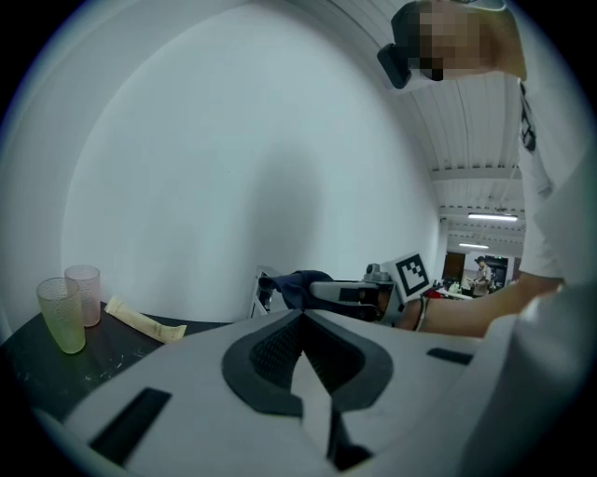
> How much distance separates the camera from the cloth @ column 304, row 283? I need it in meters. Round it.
About 0.21 m.
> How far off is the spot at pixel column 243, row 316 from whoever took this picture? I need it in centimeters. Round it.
About 35 cm.
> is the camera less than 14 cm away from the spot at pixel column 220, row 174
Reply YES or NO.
NO.
